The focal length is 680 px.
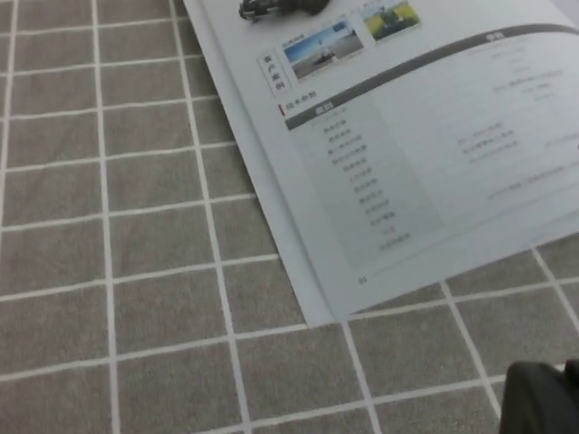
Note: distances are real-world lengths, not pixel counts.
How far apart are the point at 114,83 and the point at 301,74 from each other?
0.342 feet

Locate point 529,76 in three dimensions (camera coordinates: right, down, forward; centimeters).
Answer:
(11.7, -6.8, 33.7)

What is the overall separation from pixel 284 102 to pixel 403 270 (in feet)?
0.386

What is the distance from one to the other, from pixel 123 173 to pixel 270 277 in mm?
95

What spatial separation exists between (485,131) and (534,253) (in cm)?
6.0

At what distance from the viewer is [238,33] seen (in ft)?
1.292

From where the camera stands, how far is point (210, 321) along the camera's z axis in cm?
27.7

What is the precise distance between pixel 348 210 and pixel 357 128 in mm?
48

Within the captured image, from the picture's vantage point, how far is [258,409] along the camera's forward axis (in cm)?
25.1

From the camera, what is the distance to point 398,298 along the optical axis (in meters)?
0.286

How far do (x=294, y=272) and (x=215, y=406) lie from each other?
7.0 cm

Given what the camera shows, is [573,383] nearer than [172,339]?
Yes

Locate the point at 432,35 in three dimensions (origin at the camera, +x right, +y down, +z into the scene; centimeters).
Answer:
(7.3, -9.3, 35.6)

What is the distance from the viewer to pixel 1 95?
1.215 feet

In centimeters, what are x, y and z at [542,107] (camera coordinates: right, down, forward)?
(11.8, -5.1, 32.4)

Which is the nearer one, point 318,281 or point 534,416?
point 534,416

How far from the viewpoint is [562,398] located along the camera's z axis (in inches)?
3.71

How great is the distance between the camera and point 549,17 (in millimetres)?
371

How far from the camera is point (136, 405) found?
251 mm

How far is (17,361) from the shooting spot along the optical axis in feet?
0.860
